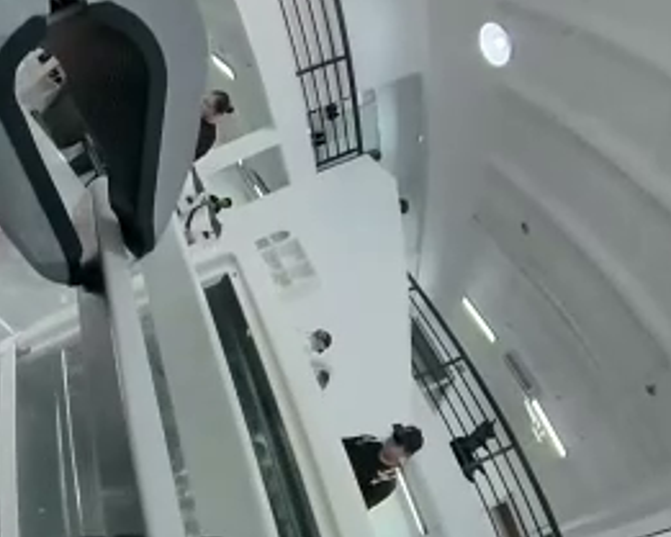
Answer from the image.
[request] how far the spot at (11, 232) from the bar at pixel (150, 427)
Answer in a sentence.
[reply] My estimate is 8.0 centimeters.
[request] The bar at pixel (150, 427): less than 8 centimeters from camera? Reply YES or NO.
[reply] NO
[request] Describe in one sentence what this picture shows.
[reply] A tilted view of a bright, mostly white indoor space with black railings, a few people in dark clothing, and part of a grey and black gripper in the upper left.
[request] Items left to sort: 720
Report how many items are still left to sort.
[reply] There are 720 items left to sort.
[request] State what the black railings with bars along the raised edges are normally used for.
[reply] They are normally used to keep people from falling off the edge.
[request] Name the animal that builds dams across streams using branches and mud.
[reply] The beaver.
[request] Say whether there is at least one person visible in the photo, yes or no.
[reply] Yes, there is.
